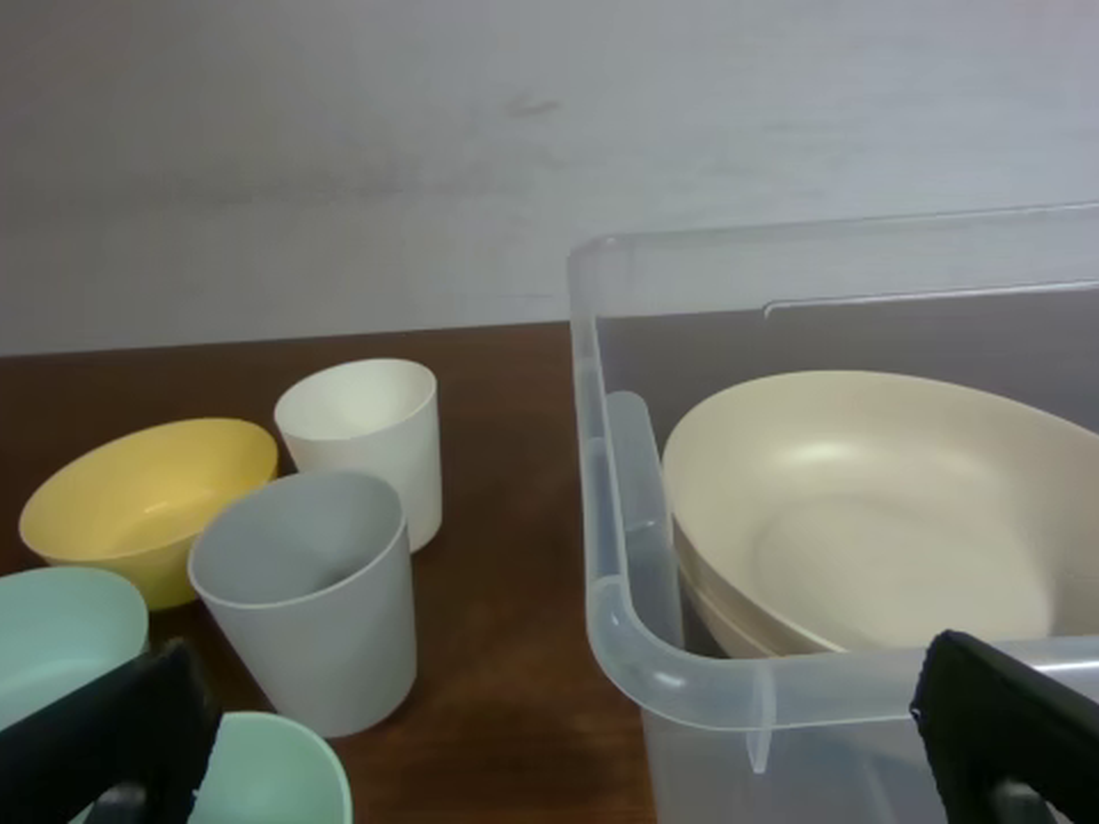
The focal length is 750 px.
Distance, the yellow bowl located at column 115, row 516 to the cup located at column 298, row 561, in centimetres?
Estimated: 16.8 centimetres.
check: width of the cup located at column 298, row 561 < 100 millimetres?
yes
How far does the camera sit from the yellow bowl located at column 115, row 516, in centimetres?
Its depth is about 39.7 centimetres.
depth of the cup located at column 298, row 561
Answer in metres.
Roughly 0.299 metres.
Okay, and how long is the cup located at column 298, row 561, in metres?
Around 0.100 metres, longest side.
